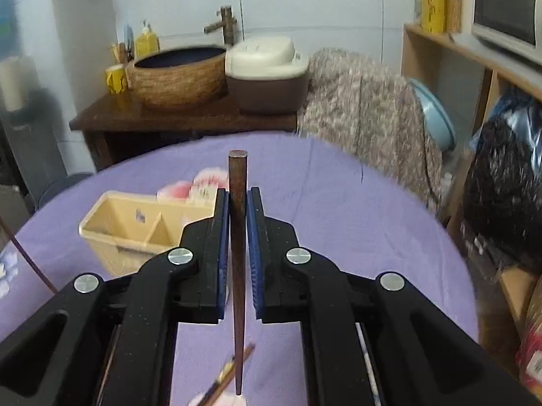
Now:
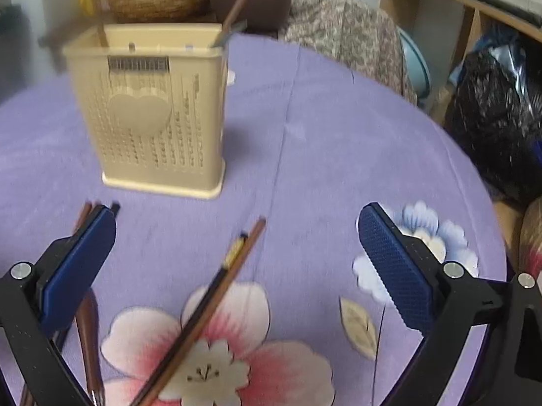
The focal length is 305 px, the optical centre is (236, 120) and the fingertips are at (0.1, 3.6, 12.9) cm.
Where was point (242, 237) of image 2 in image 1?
[233, 359]
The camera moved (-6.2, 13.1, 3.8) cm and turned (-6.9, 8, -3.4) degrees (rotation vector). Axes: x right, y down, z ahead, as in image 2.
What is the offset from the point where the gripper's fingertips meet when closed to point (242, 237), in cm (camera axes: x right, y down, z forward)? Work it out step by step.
In image 1: (233, 359)
Lens distortion: too large to triangulate
Estimated depth ≈ 25.3 cm
Right of the camera ≈ 0.5 cm
Down from the camera ≈ 10.3 cm
Offset = (right, down, depth) − fingertips = (0.5, 10.3, 25.3) − (0.1, 3.6, 12.9) = (0.4, 6.7, 12.4) cm
Would the fingertips close on that exact spot? no
